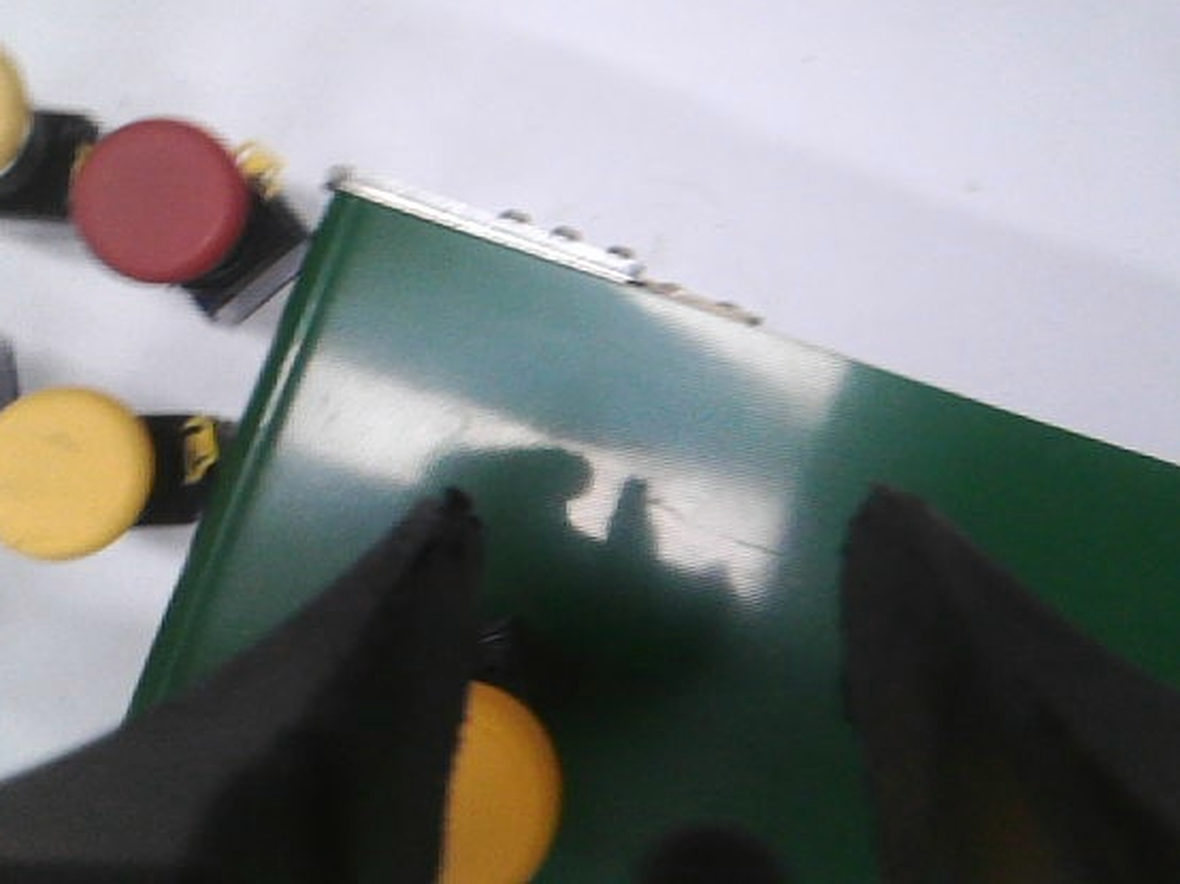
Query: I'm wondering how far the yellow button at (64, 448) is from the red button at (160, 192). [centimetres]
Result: 6.0 centimetres
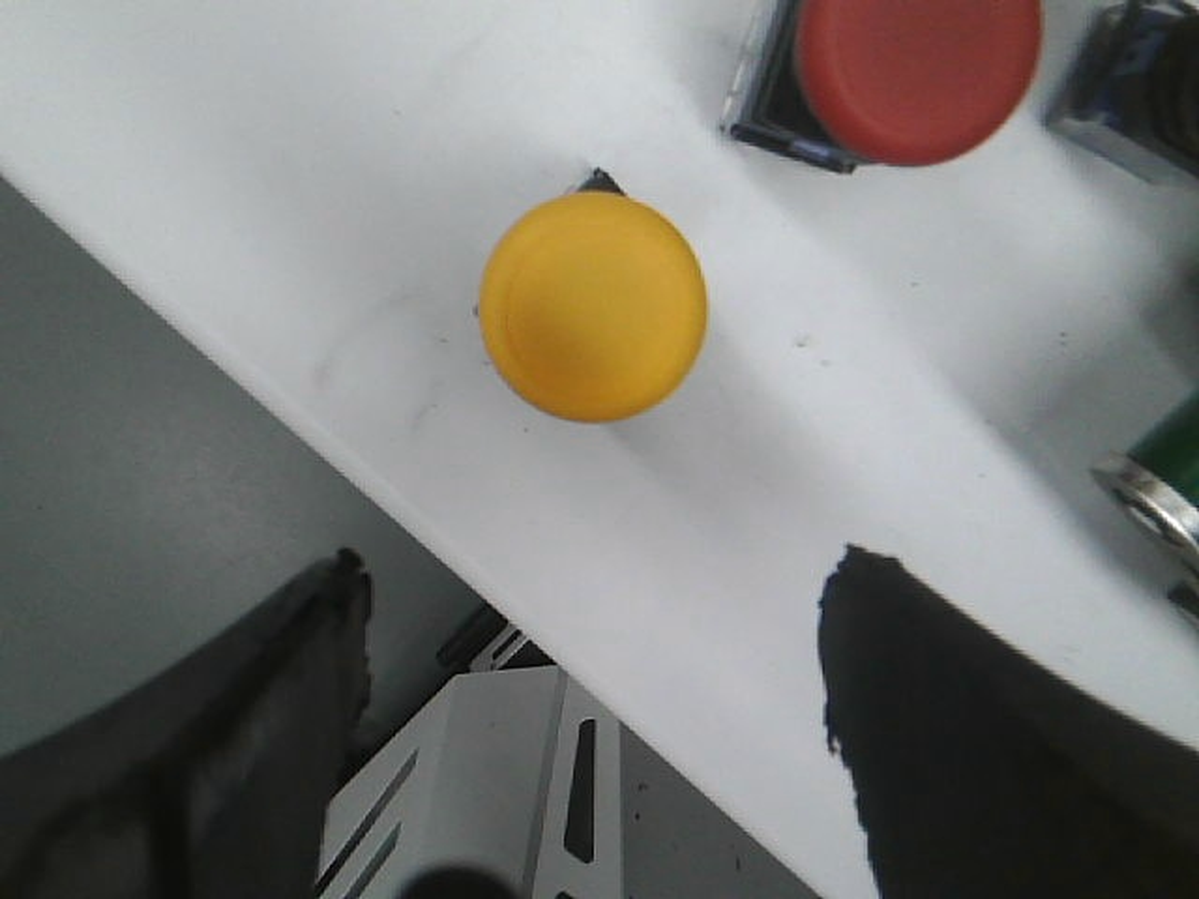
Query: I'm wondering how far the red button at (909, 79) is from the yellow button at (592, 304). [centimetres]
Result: 6.0 centimetres
